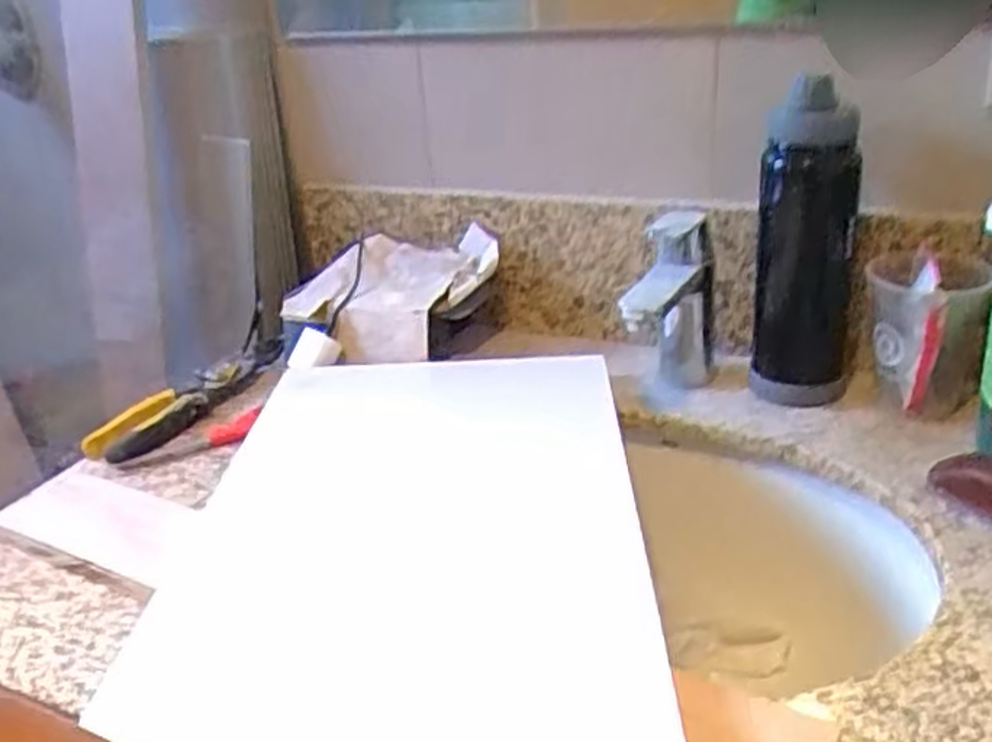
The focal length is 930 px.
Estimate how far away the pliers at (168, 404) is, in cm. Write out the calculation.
Edge pixels: (84, 456), (281, 348)
Real size parallel to the image plane ≈ 21.2 cm
Size in pixels = √((281 - 84)² + (456 - 348)²) = 225 px
Depth = focal length · real size / size in pixels = 930 · 21.2 / 225 = 87.6 cm
